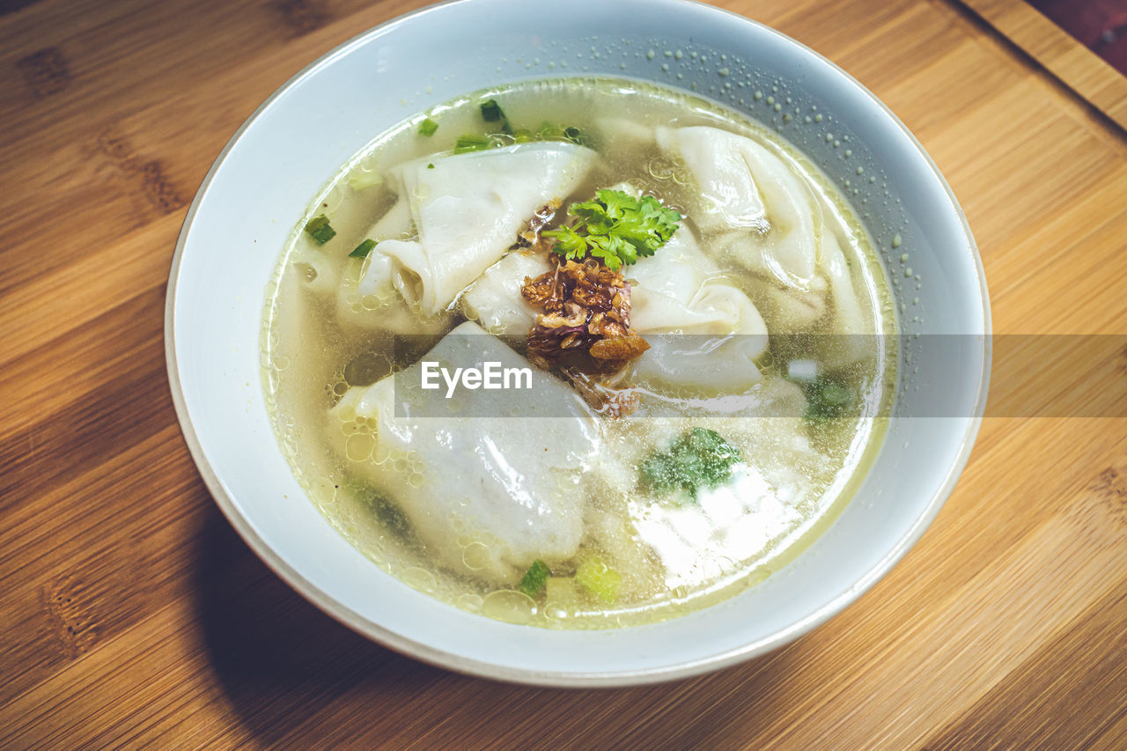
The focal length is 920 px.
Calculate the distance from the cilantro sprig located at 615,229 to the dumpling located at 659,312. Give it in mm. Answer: Looks like 19 mm.
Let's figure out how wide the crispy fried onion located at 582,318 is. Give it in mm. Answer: roughly 25 mm
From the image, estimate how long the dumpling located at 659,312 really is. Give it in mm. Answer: 62 mm, roughly.
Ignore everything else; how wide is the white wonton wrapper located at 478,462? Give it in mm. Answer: It measures about 53 mm.
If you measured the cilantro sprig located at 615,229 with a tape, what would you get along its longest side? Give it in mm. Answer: Around 28 mm, longest side.
